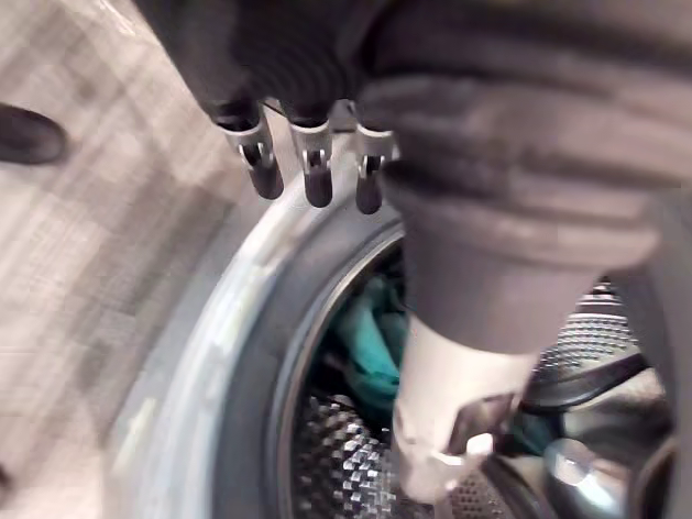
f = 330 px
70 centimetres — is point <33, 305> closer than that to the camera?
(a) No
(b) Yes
b

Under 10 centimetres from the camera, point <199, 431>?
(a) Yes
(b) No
b

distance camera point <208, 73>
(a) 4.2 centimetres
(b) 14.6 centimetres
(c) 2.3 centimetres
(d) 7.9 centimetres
d

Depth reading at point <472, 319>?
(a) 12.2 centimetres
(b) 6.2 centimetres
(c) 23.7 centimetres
b

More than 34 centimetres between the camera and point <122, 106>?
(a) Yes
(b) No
a

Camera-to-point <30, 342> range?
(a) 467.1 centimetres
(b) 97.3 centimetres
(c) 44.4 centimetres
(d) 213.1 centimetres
c

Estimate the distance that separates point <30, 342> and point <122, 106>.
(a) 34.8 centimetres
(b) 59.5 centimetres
a

